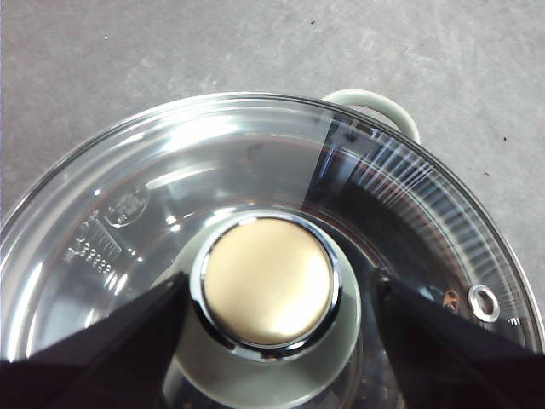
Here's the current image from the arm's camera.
Operator: camera to pixel 330,150 distance pls
In millimetres, please.
Robot: roughly 226 millimeters
Operator: Say the depth of the knob at 268,282. In millimetres, please.
Robot: roughly 119 millimeters
Operator: Order pixel 510,347 and pixel 324,78 by distance to the camera: which is closest?
Robot: pixel 510,347
Operator: Taking depth into account, what's the distance between pixel 344,201 and pixel 6,304? In millimetres, please.
Robot: roughly 178 millimeters
